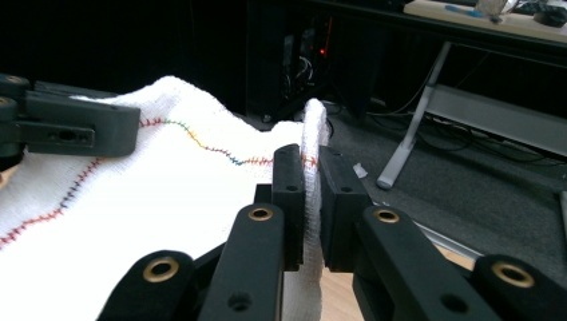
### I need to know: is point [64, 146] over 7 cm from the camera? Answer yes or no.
Yes.

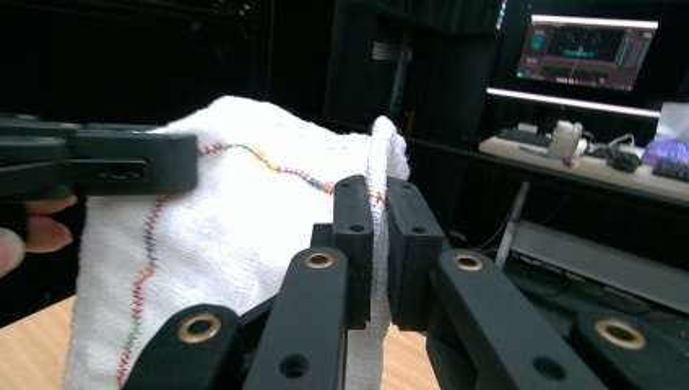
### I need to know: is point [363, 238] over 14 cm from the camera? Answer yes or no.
No.

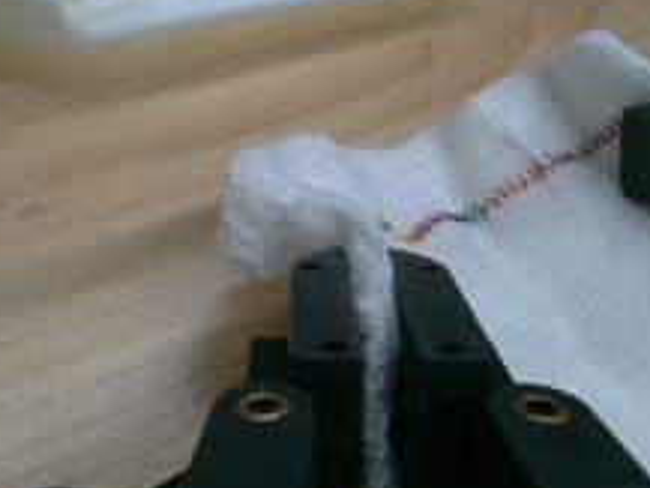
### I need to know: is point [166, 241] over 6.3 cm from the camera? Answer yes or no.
Yes.

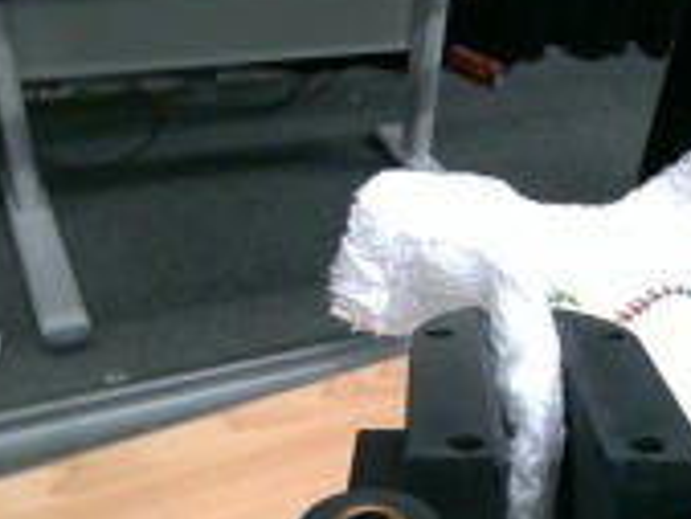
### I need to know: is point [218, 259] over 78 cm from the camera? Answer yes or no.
Yes.

